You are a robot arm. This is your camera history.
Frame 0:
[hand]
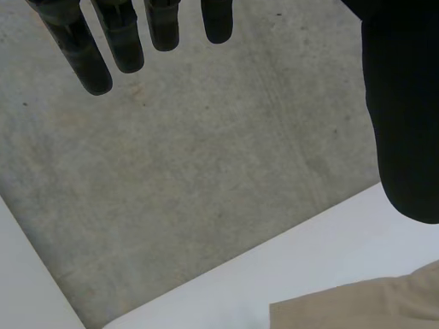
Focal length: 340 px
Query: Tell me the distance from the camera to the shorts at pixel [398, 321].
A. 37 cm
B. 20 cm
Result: A.
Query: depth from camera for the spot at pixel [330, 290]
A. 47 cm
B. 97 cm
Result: A.
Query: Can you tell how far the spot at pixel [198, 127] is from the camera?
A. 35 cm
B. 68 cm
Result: B.
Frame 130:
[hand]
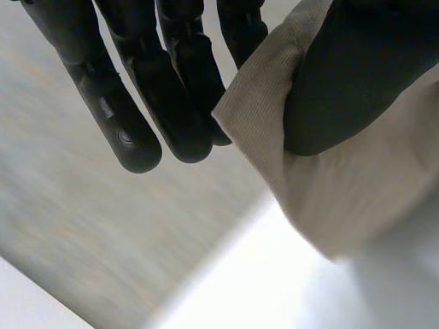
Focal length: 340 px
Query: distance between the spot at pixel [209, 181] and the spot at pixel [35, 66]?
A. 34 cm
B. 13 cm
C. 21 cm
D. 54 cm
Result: A.
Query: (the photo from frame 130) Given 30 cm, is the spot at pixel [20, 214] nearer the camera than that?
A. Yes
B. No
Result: B.
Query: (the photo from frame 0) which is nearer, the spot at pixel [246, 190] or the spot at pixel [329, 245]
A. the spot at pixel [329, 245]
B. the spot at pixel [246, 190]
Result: A.
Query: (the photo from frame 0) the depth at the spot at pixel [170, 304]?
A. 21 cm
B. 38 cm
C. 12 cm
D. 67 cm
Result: D.
